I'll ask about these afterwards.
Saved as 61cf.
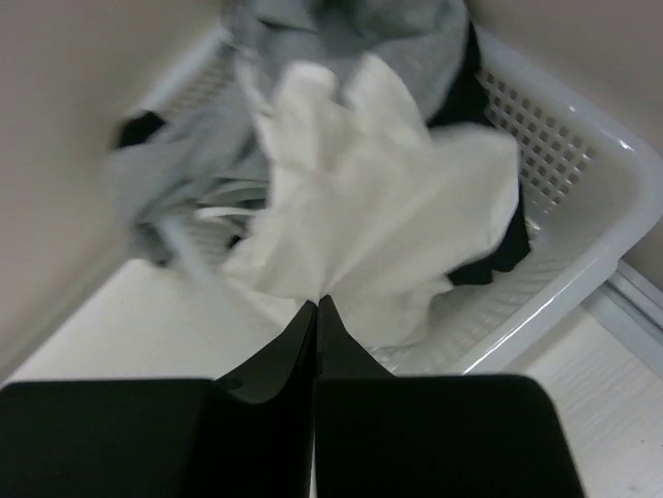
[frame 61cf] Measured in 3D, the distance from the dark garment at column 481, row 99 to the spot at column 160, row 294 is 14 inches.
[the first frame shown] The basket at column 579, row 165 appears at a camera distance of 10 inches.
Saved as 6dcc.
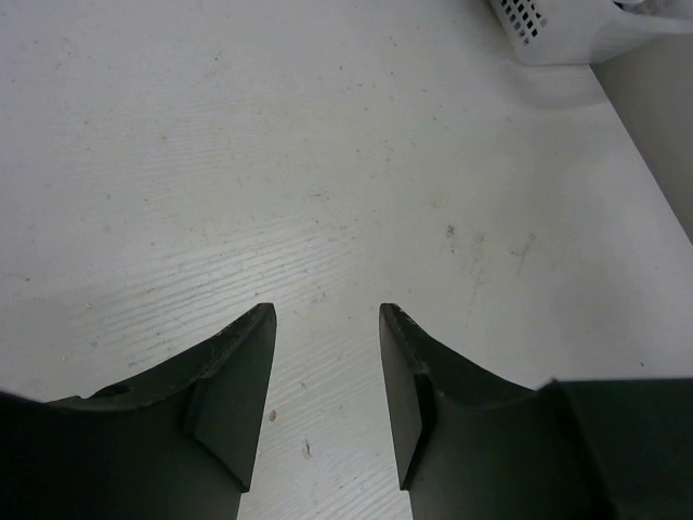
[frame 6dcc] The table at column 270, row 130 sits 12 inches from the camera.
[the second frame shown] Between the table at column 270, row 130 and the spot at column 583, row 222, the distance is 13 inches.
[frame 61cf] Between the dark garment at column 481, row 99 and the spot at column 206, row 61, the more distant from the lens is the spot at column 206, row 61.
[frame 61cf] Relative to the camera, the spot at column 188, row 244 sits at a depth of 12 inches.
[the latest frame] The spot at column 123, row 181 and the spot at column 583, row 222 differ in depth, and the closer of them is the spot at column 123, row 181.
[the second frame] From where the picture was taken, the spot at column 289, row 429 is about 9 inches away.
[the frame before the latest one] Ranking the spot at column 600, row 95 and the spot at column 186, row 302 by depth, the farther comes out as the spot at column 186, row 302.
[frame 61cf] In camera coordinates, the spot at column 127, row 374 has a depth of 16 inches.
